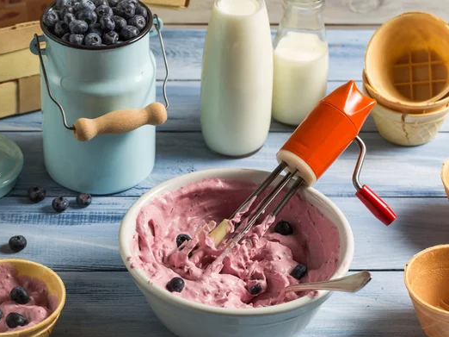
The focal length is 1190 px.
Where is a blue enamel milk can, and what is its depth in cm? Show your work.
Location: (99, 110)
Opposite edges: (97, 193), (101, 46)
Size in the image = sqrt((101 - 97)^2 + (193 - 46)^2) = 147 px
True size ≈ 13.1 cm
Depth = focal length * true size / size in the image = 1190 * 13.1 / 147 = 106.0 cm
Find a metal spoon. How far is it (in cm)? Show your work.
Location: (335, 283)
Opposite edges: (284, 290), (371, 278)
Size in the image = sqrt((371 - 284)^2 + (290 - 278)^2) = 88 px
True size ≈ 6.4 cm
Depth = focal length * true size / size in the image = 1190 * 6.4 / 88 = 86.5 cm
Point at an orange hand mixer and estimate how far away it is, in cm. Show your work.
Location: (314, 159)
Opposite edges: (216, 260), (374, 100)
Size in the image = sqrt((374 - 216)^2 + (260 - 100)^2) = 225 px
True size ≈ 18.6 cm
Depth = focal length * true size / size in the image = 1190 * 18.6 / 225 = 98.4 cm
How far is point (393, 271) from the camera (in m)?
1.030
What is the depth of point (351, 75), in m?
1.283
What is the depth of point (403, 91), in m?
1.193
